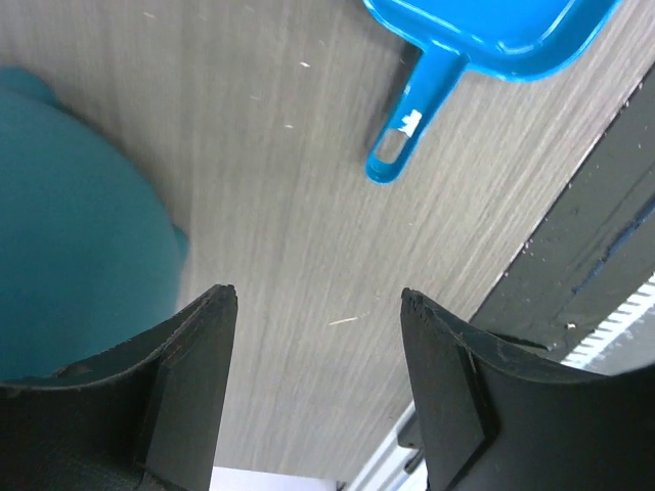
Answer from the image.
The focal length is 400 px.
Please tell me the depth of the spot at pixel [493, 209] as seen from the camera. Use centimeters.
26.1 centimetres
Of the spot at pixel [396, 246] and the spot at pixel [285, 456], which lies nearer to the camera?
The spot at pixel [396, 246]
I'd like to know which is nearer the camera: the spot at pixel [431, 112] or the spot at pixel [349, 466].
The spot at pixel [431, 112]
